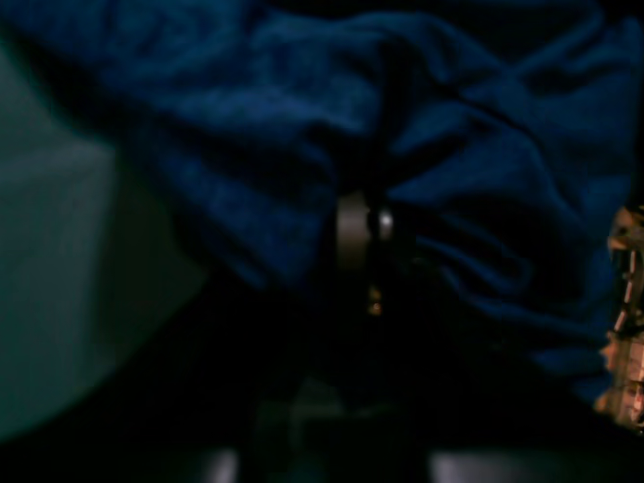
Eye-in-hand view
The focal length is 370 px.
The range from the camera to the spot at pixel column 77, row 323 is 9.7 cm.
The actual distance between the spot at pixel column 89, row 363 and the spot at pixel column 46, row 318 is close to 1.6 cm.
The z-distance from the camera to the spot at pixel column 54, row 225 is 9.5 cm.
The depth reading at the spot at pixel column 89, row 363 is 9.8 cm.
